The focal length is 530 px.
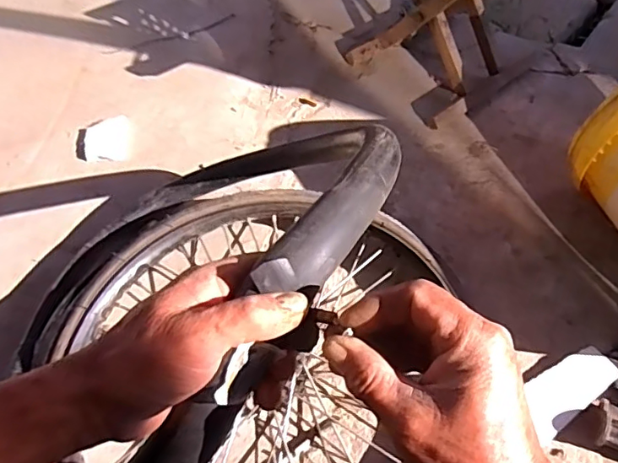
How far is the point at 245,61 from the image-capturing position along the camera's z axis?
3.836 ft

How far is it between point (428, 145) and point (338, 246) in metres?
0.72

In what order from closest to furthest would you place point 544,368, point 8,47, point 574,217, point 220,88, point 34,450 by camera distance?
point 34,450 < point 544,368 < point 574,217 < point 220,88 < point 8,47

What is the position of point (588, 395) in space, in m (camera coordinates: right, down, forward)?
(0.387, 0.228, 0.675)

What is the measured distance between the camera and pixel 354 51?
44.53 inches

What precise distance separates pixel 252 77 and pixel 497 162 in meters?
0.54

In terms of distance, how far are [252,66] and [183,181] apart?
0.38m

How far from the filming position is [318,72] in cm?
115.0

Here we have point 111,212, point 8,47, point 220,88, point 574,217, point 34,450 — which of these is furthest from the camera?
point 8,47

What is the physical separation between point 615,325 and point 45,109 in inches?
42.57

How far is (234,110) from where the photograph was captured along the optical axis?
3.511 ft

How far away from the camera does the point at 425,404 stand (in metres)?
0.25

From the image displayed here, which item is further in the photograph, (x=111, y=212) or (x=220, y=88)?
(x=220, y=88)

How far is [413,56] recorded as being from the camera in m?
1.17

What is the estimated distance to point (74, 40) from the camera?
4.032 ft

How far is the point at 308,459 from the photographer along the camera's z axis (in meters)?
0.69

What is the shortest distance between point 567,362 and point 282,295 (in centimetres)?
58.1

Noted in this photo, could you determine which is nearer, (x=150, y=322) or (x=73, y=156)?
(x=150, y=322)

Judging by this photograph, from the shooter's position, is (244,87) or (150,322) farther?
(244,87)

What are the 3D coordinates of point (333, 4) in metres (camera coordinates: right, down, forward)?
(0.068, -0.548, 1.286)

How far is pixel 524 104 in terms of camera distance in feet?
3.38

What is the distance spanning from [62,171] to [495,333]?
0.92 meters

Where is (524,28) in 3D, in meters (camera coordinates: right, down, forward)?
(0.600, -0.565, 1.387)
